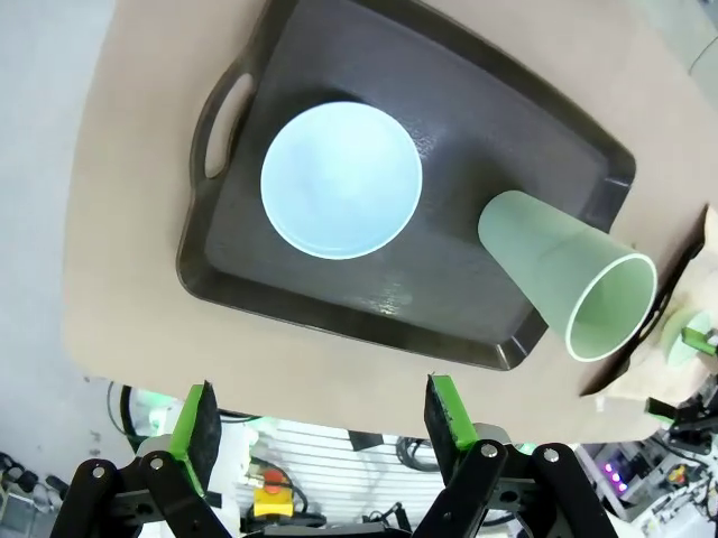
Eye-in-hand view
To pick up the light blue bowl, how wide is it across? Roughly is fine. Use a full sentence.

To grasp the light blue bowl, the gripper must open about 11 cm.

